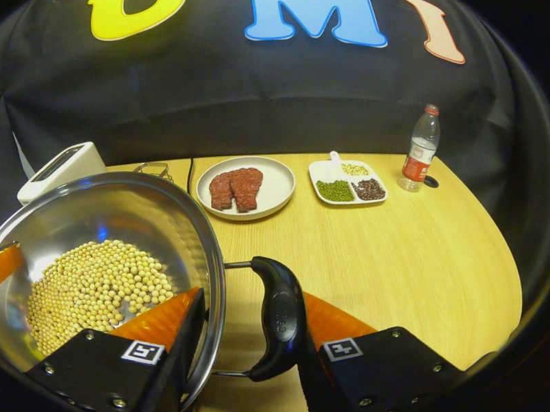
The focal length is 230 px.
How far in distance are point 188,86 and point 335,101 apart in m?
0.37

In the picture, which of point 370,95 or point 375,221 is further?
point 370,95

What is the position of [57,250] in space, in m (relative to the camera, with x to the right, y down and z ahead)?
(-0.259, 0.066, 0.162)

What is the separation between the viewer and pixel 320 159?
1.892 feet

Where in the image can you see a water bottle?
[421, 150]

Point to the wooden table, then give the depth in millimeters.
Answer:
(402,270), 305 millimeters

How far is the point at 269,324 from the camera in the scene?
0.09 m

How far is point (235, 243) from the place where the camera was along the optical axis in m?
0.37

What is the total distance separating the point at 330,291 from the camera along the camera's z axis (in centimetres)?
29.3

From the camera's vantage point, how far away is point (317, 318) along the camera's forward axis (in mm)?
97

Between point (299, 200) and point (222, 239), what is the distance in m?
0.18

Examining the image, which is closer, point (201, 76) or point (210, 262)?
point (210, 262)

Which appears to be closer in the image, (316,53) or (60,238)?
(60,238)

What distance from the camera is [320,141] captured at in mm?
575

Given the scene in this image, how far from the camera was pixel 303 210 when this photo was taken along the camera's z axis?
0.43 metres

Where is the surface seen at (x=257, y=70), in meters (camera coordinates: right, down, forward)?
(-0.027, -0.354, 0.419)

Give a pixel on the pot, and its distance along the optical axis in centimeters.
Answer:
(107,215), 19.1 centimeters

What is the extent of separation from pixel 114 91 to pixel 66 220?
437 mm

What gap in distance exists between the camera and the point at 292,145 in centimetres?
58.3

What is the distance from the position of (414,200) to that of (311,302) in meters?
0.45
